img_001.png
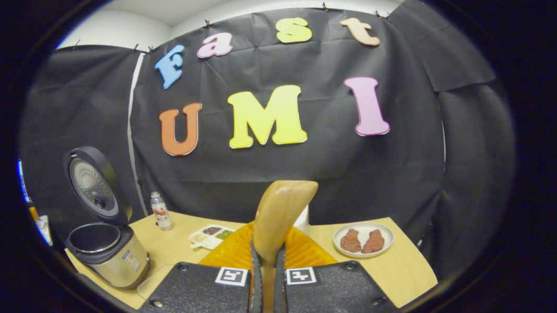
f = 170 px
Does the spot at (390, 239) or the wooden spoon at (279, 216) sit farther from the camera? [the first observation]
spot at (390, 239)
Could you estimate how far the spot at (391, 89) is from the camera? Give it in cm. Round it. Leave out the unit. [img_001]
62
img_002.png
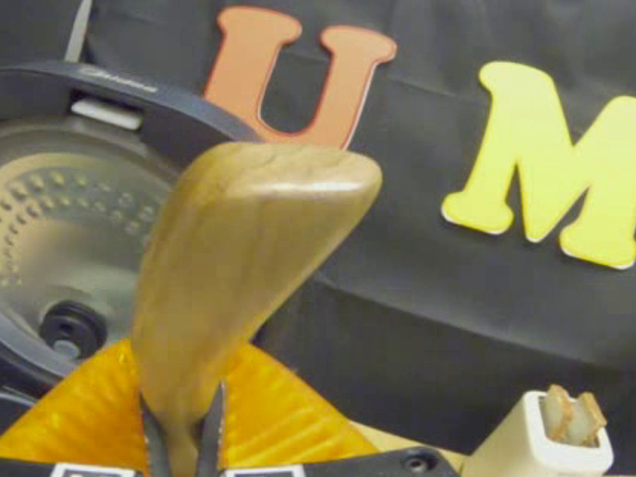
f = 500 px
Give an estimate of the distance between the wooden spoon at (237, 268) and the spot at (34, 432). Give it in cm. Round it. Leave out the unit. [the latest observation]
6
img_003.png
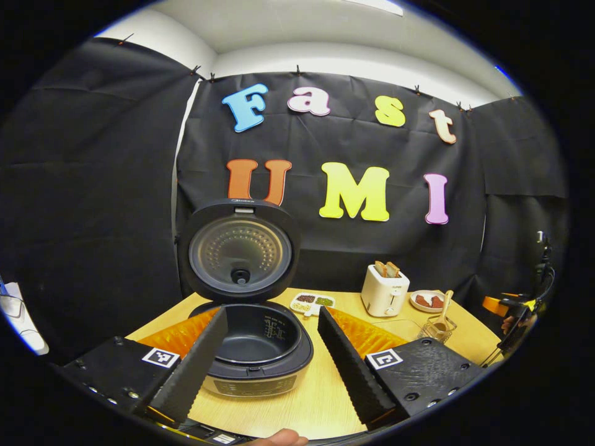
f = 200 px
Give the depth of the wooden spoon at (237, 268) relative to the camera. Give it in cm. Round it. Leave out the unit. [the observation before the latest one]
9
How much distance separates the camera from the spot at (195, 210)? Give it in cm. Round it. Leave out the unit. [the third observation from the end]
81
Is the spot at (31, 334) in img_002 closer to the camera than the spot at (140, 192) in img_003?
Yep
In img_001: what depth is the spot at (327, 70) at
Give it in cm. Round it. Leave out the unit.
69
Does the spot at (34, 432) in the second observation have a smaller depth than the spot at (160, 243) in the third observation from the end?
Yep
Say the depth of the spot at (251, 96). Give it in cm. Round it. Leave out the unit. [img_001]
75
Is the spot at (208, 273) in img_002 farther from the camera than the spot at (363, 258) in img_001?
Nope
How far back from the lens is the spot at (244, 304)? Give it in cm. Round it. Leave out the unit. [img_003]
38
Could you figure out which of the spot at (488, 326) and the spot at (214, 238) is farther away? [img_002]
spot at (488, 326)
